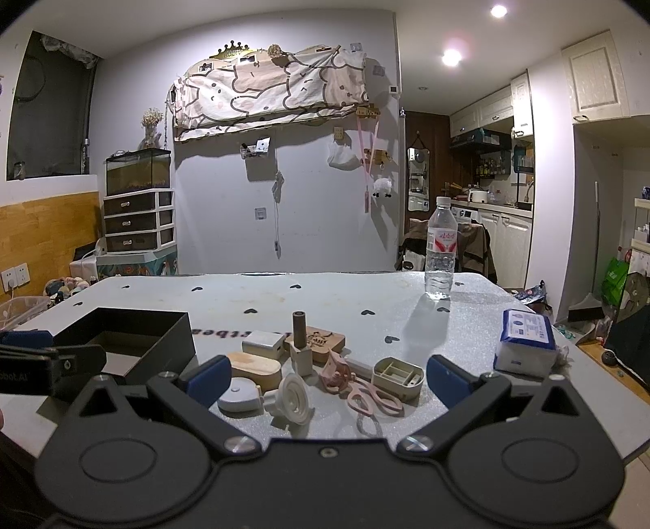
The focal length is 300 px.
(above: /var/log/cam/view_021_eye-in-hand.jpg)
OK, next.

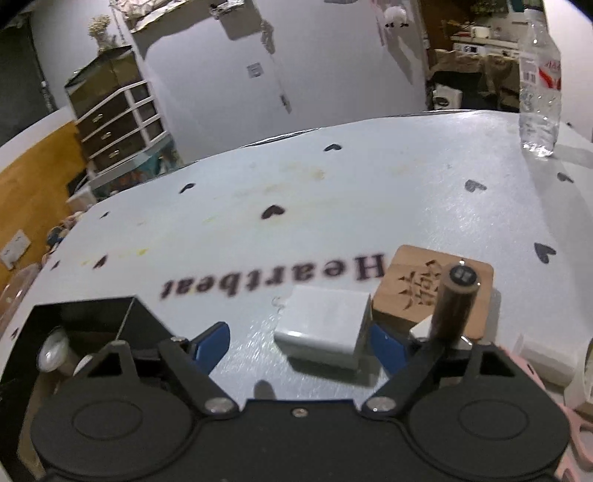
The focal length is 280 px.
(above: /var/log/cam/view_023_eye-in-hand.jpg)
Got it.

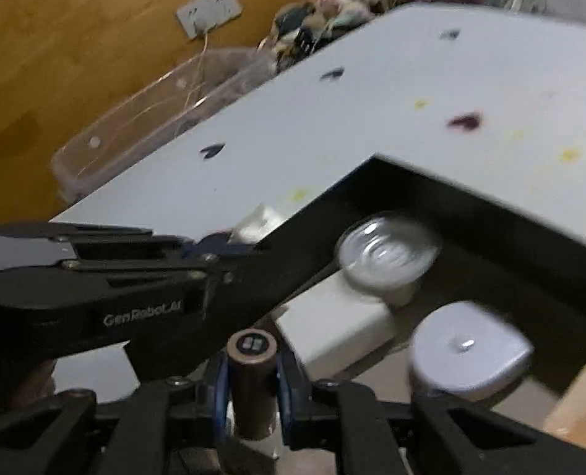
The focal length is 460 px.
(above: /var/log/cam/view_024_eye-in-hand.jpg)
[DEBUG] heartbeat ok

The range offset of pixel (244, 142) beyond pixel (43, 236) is 29 cm.
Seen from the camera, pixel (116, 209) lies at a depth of 47 cm.
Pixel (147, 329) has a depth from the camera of 17 cm.
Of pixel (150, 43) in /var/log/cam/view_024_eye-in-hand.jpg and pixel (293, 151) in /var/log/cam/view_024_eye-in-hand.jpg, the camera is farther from pixel (150, 43) in /var/log/cam/view_024_eye-in-hand.jpg.
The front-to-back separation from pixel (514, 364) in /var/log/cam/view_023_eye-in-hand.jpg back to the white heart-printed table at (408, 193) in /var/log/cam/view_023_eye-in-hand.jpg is 21 cm.
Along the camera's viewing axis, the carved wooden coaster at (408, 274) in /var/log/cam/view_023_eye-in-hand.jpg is 17 cm out.
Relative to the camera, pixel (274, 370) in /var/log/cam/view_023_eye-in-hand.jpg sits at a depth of 17 cm.
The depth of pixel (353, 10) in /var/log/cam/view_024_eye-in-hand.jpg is 106 cm.
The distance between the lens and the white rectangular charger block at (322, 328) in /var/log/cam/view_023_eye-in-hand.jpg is 15 cm.
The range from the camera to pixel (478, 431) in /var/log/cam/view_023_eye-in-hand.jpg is 4 cm.
